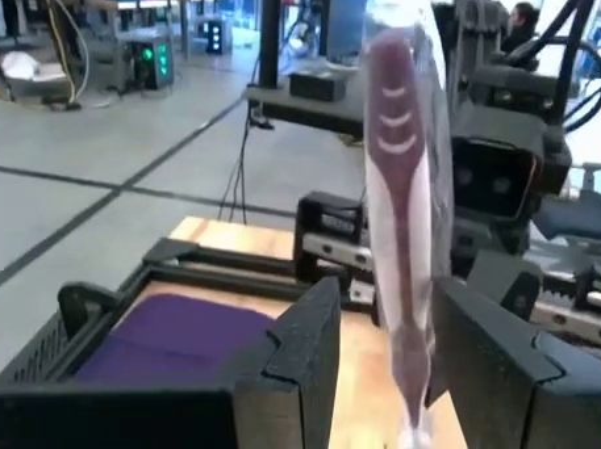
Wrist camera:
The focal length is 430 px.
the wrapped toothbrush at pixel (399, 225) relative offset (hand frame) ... 0.2 centimetres right, 2.2 centimetres up, 0.9 centimetres back
